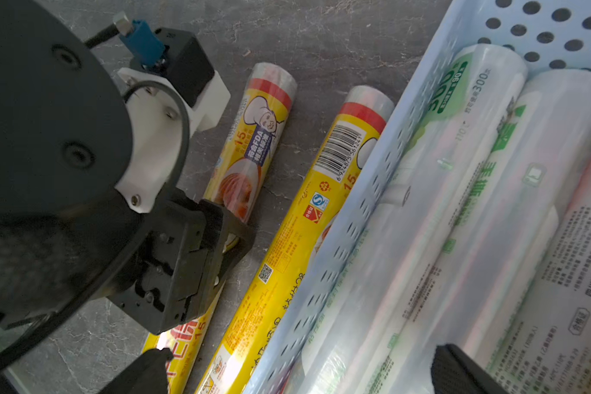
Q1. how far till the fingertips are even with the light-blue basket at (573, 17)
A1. 4.8 inches

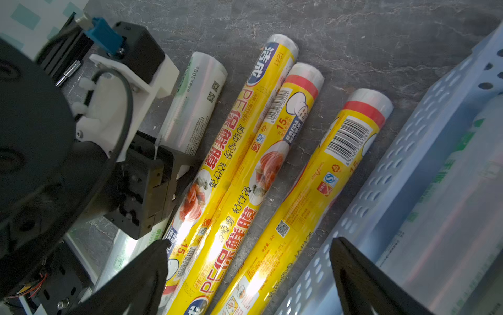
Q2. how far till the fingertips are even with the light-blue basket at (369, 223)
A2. 0.8 inches

